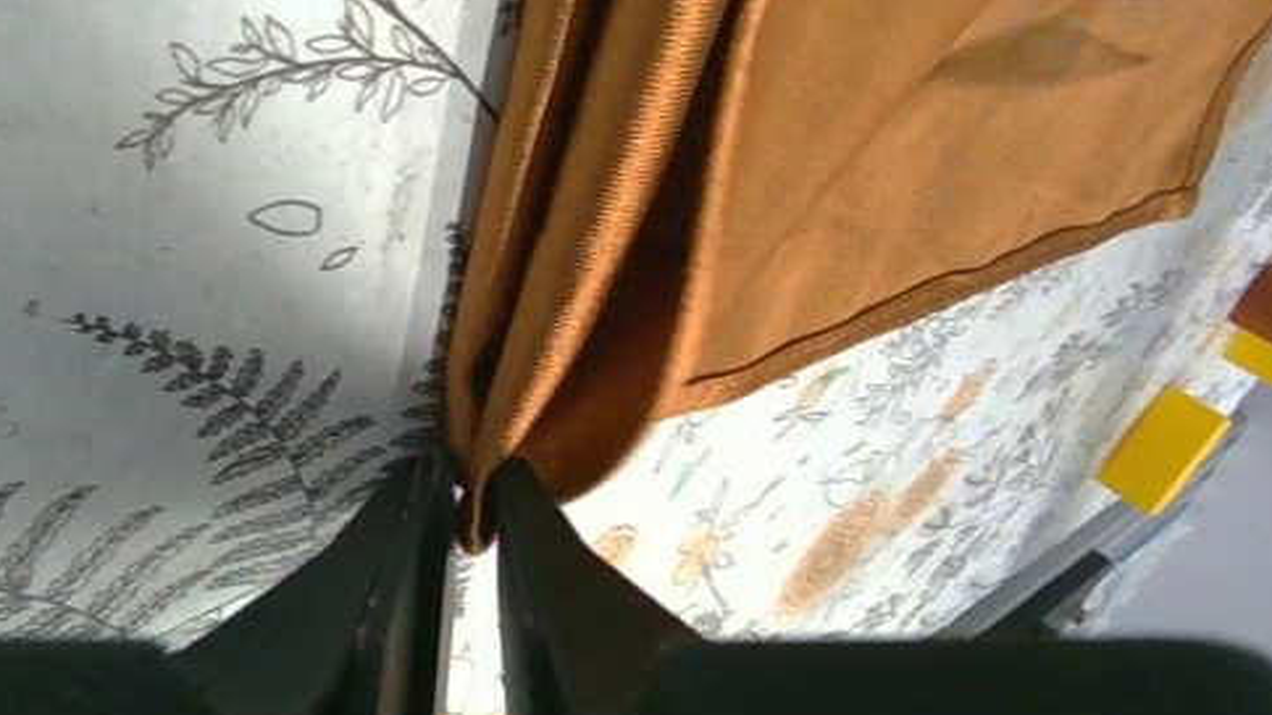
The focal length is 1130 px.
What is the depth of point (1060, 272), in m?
0.285
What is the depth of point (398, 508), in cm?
12.4
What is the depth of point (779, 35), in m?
0.140
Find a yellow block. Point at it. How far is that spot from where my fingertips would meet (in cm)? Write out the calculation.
Where the fingertips would meet: at (459, 467), depth ≈ 14.9 cm
Yellow block: at (1170, 442), depth ≈ 46.8 cm
Ahead = object depth - fingertip depth = 46.8 - 14.9 = 31.9 cm
Right of the fingertips ≈ 29.2 cm
Down from the fingertips ≈ 3.1 cm
Distance = sqrt(ahead^2 + right^2 + down^2) = sqrt(31.9^2 + 29.2^2 + 3.1^2) = 43.4 cm
